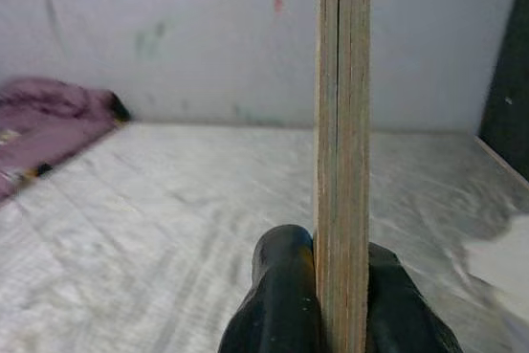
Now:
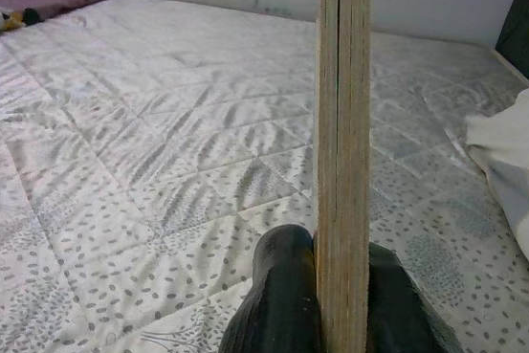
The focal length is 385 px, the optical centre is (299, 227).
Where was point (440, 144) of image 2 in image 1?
[444, 273]
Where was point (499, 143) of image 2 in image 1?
[502, 284]
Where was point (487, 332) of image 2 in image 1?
out of view
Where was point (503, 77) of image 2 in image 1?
[492, 170]
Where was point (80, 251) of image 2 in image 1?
out of view
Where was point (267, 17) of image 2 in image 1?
[260, 130]
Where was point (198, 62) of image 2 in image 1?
[200, 201]
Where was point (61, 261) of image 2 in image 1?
out of view
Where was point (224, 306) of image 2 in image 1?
out of view
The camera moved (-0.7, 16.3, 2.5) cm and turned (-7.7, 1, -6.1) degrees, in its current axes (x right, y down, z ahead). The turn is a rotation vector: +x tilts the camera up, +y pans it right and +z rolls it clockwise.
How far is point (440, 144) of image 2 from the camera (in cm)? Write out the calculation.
Match in image 1: (444, 273)
Lens distortion: small
With the camera's turn undone = (444, 273) rotated by (7.7, -1, 6.1) degrees = (432, 236)
Disparity in y = 236 - 144 = 92 px
Pixels from centre = 236 - 227 = 9 px
Depth = (focal length · move down - pixels from centre · move ahead) / disparity = (385 · 16.3 - 9 · 2.5) / 92 = (6275.5 - 22.5) / 92 = 6253 / 92 = 68.0 cm
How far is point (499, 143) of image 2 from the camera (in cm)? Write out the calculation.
Match in image 1: (502, 284)
Lens distortion: small
With the camera's turn undone = (502, 284) rotated by (7.7, -1, 6.1) degrees = (486, 252)
Disparity in y = 252 - 143 = 109 px
Pixels from centre = 252 - 227 = 25 px
Depth = (focal length · move down - pixels from centre · move ahead) / disparity = (385 · 16.3 - 25 · 2.5) / 109 = (6275.5 - 62.5) / 109 = 6213 / 109 = 57.0 cm
